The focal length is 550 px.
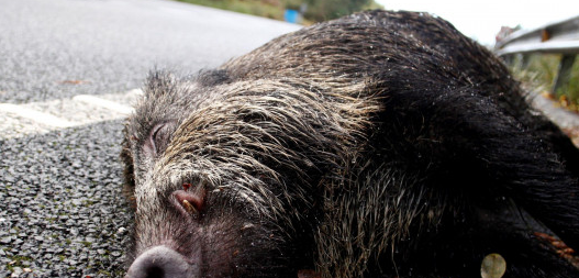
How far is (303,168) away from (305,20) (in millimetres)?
40046

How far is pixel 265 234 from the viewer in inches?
71.3

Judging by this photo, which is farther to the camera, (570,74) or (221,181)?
(570,74)

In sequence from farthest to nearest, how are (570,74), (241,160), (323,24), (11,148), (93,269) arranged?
(570,74), (323,24), (11,148), (241,160), (93,269)

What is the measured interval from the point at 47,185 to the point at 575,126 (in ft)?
16.3

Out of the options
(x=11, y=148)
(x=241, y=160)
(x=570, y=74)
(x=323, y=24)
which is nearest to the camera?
(x=241, y=160)

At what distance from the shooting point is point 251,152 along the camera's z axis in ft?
6.78

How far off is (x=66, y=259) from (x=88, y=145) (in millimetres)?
1183

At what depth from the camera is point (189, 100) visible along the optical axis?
260 cm

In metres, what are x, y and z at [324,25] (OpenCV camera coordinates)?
(0.19, -0.63, 3.15)

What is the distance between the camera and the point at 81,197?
2180 millimetres

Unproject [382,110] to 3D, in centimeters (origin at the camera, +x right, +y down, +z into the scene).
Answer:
(40, -12, 241)

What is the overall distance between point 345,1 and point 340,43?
55831 millimetres

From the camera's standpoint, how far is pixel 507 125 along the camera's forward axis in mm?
2356

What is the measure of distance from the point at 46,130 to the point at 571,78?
6114 millimetres

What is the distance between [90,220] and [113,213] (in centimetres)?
14

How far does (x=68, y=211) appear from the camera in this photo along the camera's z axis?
6.62 feet

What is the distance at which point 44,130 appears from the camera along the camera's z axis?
109 inches

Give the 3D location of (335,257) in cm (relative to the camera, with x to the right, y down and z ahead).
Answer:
(17, 44, 206)

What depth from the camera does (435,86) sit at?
250 centimetres

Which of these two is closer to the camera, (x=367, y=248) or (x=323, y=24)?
(x=367, y=248)

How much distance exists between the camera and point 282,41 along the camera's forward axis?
3.15 m

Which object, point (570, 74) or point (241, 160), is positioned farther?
point (570, 74)
